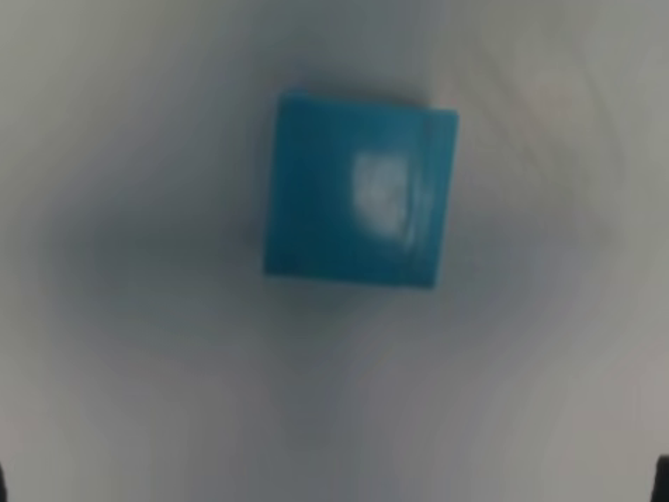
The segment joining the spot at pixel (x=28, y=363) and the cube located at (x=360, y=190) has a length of 4 inches.
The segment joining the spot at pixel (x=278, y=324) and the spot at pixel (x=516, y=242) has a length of 3 inches.
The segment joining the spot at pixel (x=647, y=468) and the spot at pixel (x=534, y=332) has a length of 2 inches.
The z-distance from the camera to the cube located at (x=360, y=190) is 8 inches.
